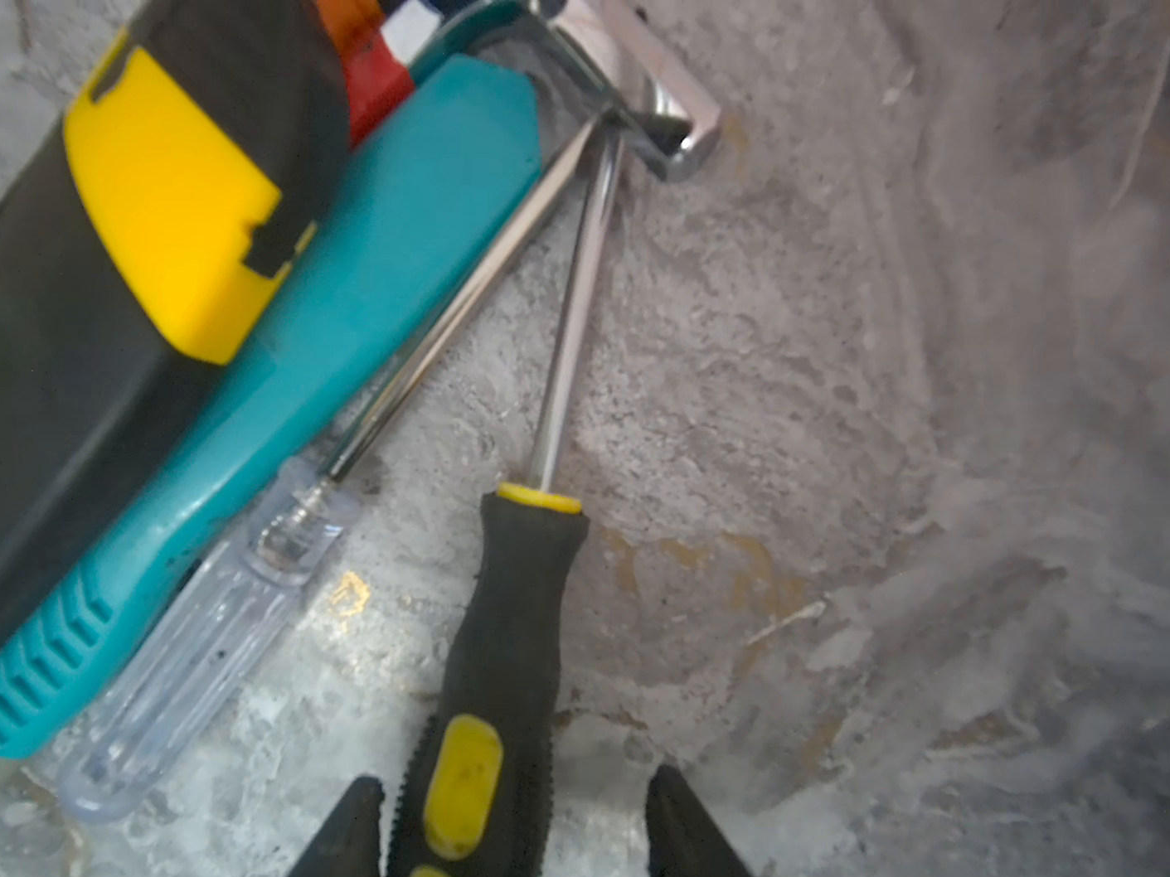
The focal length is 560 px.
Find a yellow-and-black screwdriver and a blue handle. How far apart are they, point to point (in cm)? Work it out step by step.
Yellow-and-black screwdriver: pixel (468, 844), depth ≈ 7.8 cm
Blue handle: pixel (445, 167), depth ≈ 8.8 cm
Difference in the image plane ≈ 9.4 cm
Depth difference = 8.8 - 7.8 = 1.0 cm
Total distance = √(difference in the image plane² + depth difference²) = √(9.4² + 1.0²) = 9.5 cm
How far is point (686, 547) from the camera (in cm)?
10.1
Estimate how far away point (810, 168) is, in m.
0.093
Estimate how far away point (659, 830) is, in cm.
8.6
